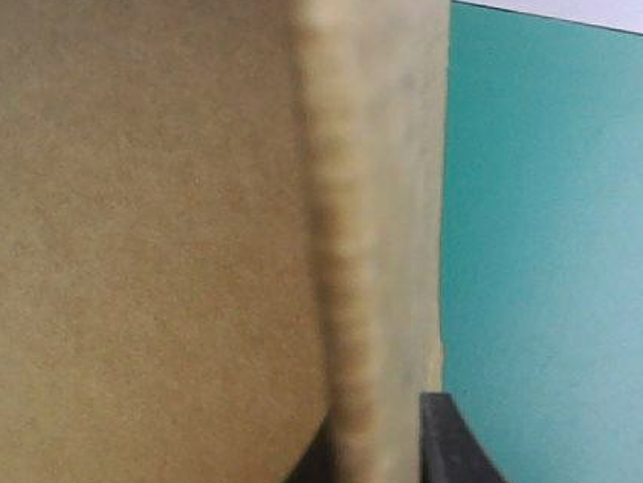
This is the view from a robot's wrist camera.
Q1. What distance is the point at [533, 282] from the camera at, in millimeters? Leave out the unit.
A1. 404

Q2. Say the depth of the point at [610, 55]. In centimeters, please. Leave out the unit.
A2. 45.3

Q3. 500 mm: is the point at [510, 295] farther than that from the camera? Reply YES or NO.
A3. NO.

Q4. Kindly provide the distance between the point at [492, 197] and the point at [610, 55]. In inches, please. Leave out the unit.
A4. 4.7

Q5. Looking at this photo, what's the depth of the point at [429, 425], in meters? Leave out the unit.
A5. 0.104

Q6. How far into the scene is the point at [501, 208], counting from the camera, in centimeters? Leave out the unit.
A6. 43.0

